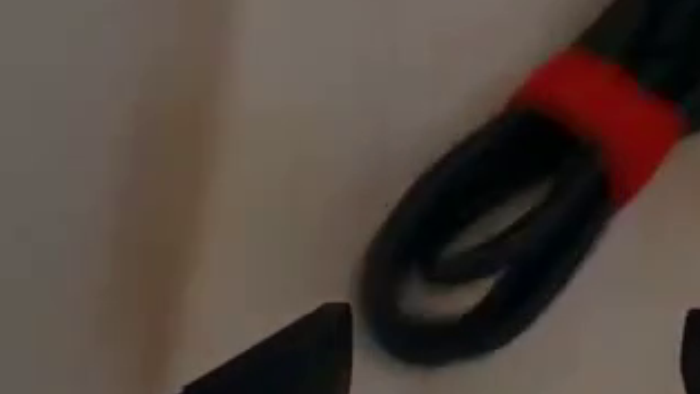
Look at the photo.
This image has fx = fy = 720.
estimated 3D distance, the surface at [516, 330] to the surface at [297, 372] - 6.7 cm.
estimated 3D distance, the surface at [489, 326] to the surface at [172, 101] - 7.4 cm.
estimated 3D distance, the surface at [146, 210] to the surface at [253, 232] - 2.0 cm.
the surface at [516, 330] or the surface at [297, 372] farther away - The surface at [516, 330].
